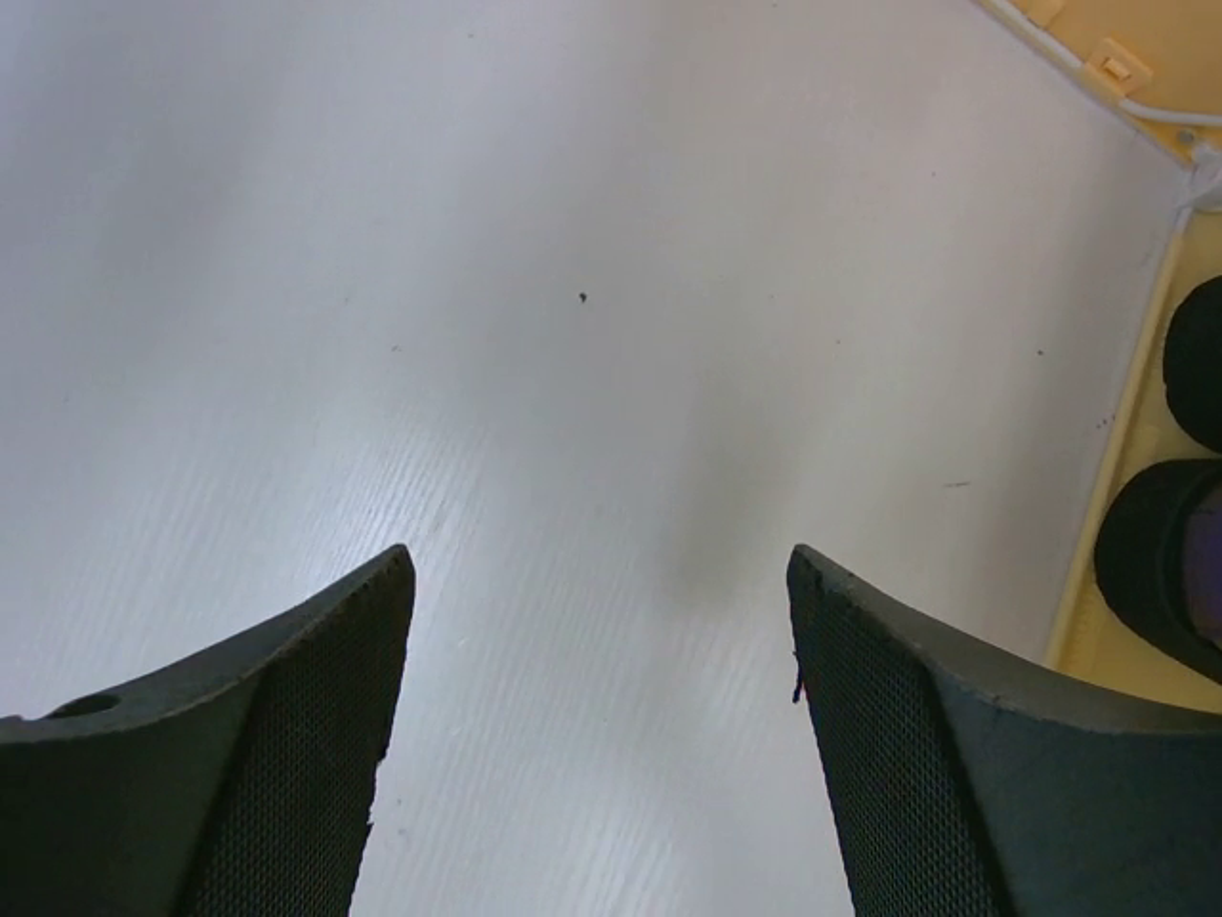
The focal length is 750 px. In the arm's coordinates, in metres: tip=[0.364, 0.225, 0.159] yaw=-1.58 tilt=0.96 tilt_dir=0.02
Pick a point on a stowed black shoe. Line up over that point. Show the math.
Stowed black shoe: pixel (1159, 533)
Spot straight below the gripper: (615, 548)
Gap right in the picture ≈ 0.191 m
Gap up in the picture ≈ 0.005 m
Picture right, in the arm's axes = (cos(yaw), sin(yaw)) = (cos(-1.58), sin(-1.58)) = (-0.009, -1.000)
Picture up, in the arm's axes = (-sin(yaw), cos(yaw)) = (1.000, -0.009)
Move = gap right * picture right + gap up * picture up = 0.191 * (-0.009, -1.000) + 0.005 * (1.000, -0.009) = (0.003, -0.191) m
New position = tip + move = (0.364, 0.225) + (0.003, -0.191) = (0.367, 0.034) m
Length of the move = sqrt(0.003^2 + (-0.191)^2) = 0.191 m
Lined up before the move (within 0.02 m)? 0.191 >= 0.02, so no
